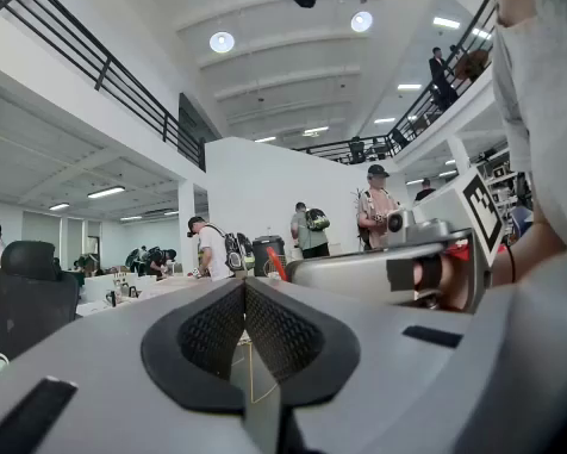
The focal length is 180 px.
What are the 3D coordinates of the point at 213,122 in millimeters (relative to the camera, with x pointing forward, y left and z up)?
(4702, 2102, 3282)

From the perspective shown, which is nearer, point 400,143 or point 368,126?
point 400,143

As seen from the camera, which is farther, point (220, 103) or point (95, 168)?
point (220, 103)

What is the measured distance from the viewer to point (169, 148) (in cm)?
239.0

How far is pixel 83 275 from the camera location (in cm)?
362.1

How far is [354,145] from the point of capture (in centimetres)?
563.3

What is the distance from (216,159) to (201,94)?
2095 millimetres

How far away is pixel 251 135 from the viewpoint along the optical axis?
702.8 centimetres

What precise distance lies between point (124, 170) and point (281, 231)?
341.4 cm

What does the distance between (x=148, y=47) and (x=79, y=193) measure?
3.817 metres

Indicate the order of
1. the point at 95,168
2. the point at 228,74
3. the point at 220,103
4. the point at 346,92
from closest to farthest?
the point at 95,168
the point at 228,74
the point at 220,103
the point at 346,92

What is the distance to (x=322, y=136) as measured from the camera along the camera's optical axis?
8.146 m

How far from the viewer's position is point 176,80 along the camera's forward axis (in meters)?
2.775

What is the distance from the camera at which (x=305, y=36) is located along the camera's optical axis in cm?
319.1

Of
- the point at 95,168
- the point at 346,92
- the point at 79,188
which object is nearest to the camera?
the point at 95,168

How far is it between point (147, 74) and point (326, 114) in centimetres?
672.8

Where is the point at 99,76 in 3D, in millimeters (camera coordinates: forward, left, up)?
(934, 2105, 1726)

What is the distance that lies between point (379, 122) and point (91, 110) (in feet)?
31.059

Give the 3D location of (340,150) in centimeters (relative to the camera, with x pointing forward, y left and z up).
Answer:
(605.3, -209.5, 263.1)

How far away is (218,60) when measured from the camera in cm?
328.9

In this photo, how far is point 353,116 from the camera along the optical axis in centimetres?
674.5

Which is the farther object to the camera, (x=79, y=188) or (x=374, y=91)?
(x=374, y=91)

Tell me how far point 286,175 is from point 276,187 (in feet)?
1.151
